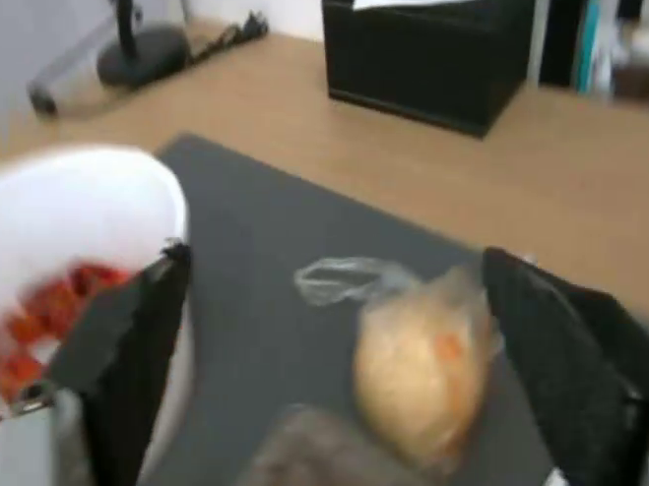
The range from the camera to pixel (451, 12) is 49.2cm.
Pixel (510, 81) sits 53.2cm from the camera.
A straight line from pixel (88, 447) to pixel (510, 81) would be 53.8cm long.
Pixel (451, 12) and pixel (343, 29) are 13.3cm apart.
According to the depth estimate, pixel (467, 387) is 26.8cm from the camera.
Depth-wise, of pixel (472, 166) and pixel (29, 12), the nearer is pixel (472, 166).
